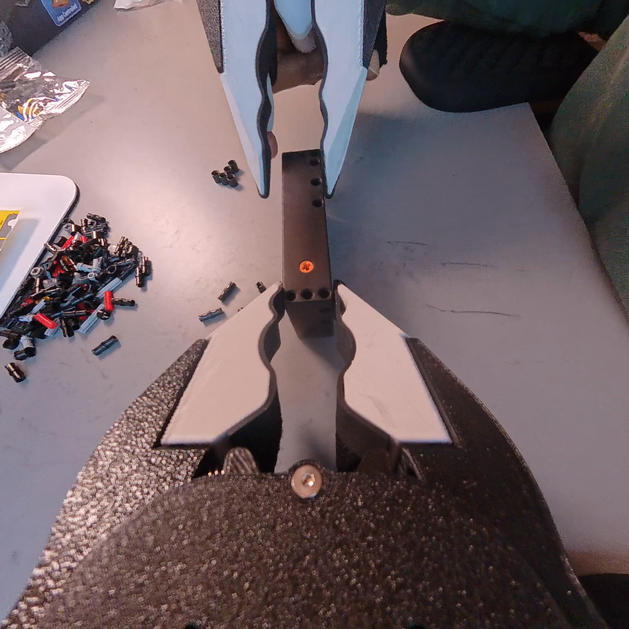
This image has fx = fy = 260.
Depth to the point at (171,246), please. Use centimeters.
21.4cm
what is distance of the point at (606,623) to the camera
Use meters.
0.106m
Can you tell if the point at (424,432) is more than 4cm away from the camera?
Yes
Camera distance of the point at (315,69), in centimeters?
19.1cm
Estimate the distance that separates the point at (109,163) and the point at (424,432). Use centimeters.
34.7cm
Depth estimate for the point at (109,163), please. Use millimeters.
258mm
